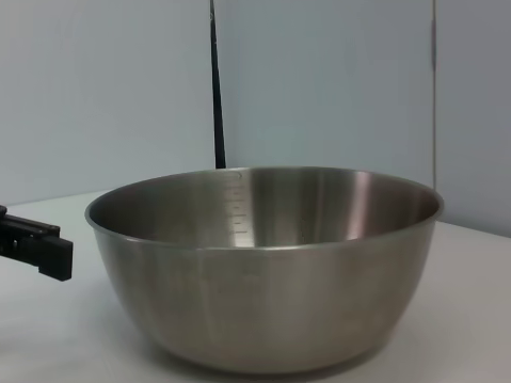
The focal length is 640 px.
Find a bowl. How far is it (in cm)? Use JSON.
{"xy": [260, 269], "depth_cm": 31.9}
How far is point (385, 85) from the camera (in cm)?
71.2
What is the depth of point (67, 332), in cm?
45.9
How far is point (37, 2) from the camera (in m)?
0.859
